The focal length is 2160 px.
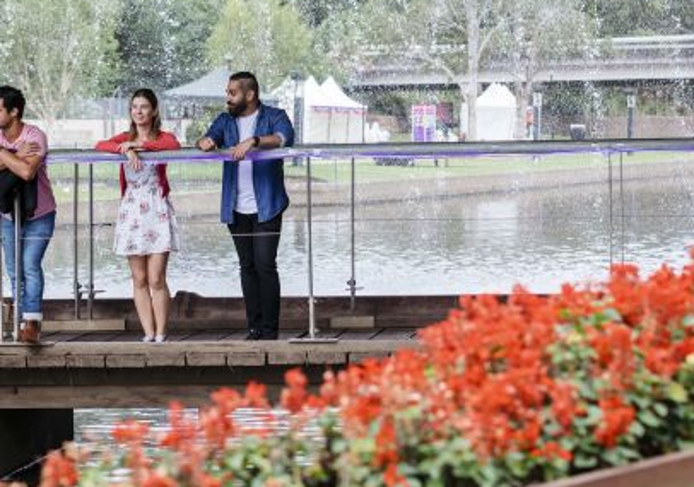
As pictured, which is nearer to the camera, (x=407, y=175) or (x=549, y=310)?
(x=549, y=310)

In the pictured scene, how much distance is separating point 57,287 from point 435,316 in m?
13.3

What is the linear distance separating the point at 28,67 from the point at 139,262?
40.7 meters

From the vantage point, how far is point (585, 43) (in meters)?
51.4

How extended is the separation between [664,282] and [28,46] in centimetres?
4682

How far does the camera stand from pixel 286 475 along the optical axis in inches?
288

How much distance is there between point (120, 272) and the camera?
30.0 meters

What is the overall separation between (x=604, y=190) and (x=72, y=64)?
13.6 metres

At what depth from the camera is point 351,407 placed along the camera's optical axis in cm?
747

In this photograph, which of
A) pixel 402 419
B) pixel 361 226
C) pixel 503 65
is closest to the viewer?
pixel 402 419

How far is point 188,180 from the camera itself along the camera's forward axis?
1975 inches

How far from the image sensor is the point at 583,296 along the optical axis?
8.79m

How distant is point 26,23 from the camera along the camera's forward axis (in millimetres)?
53962

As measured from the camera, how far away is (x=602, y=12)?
52.5 m

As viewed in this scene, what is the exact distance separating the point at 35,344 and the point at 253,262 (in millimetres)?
1504

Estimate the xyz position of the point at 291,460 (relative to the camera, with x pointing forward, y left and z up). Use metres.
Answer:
(7.48, 0.19, -0.75)

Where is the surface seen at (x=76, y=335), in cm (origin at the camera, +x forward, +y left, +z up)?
(1474, 185, -63)

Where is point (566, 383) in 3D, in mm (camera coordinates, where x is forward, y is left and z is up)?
(7738, -785, -501)

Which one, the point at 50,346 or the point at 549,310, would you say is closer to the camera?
the point at 549,310

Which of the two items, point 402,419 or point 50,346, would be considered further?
point 50,346

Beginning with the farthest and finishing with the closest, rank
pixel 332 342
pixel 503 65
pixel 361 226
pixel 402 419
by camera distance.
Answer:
1. pixel 503 65
2. pixel 361 226
3. pixel 332 342
4. pixel 402 419

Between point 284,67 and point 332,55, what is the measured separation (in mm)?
1286

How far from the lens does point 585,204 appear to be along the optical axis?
147ft
